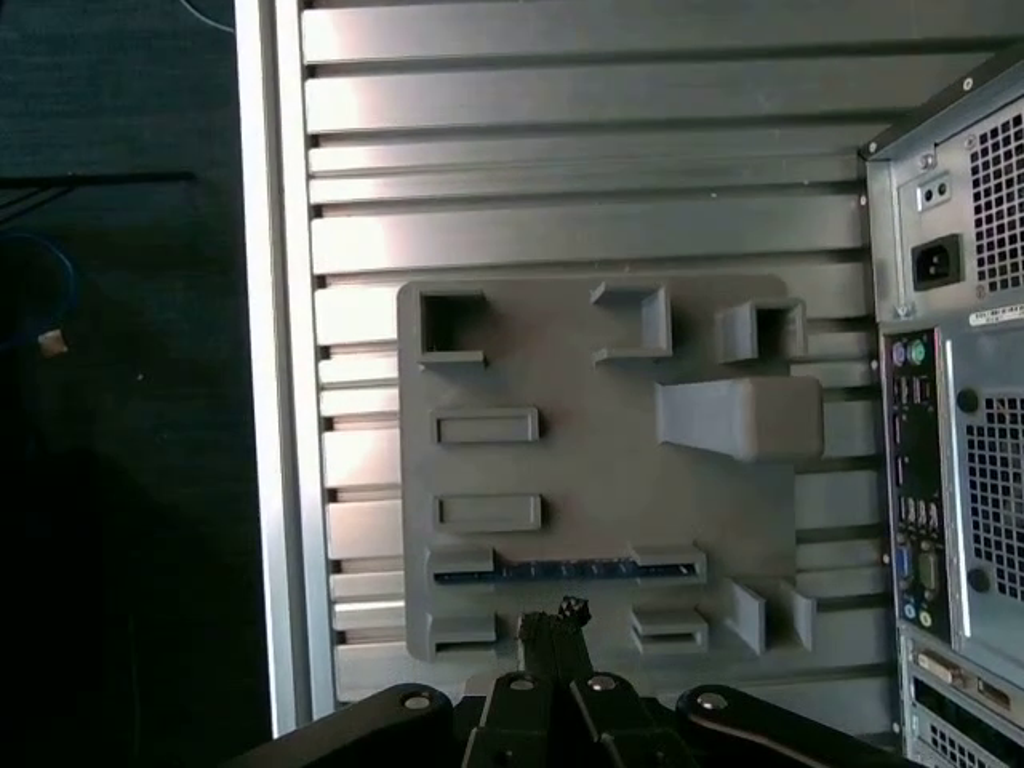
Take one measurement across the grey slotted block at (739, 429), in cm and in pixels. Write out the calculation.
Actual span ≈ 2.7 cm
Opposite edges: (738, 379), (741, 459)
Span in the image = √((741 - 738)² + (459 - 379)²) = 80 px
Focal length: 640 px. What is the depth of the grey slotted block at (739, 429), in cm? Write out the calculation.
Depth = focal length · actual span / span in the image = 640 · 2.7 / 80 = 21.6 cm
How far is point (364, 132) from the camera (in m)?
0.36
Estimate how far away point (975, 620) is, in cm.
28.9
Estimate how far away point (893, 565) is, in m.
0.35
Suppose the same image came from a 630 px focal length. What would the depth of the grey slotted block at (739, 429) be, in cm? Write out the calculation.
Depth = focal length · actual span / span in the image = 630 · 2.7 / 80 = 21.3 cm
